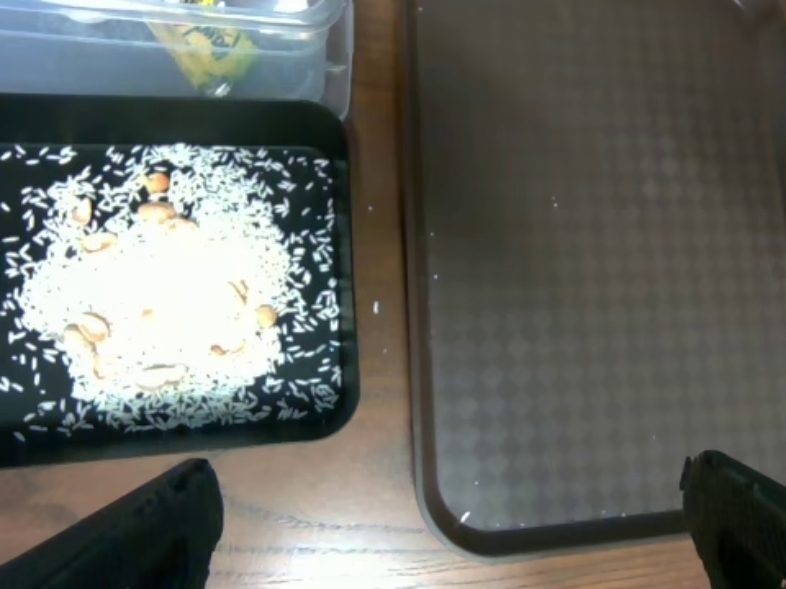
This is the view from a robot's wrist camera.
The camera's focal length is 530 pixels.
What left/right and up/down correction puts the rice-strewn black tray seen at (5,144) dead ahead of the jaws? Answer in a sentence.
You'd go 24.9 centimetres left and 1.8 centimetres up.

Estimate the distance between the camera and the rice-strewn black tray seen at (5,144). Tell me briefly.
Roughly 29.6 centimetres.

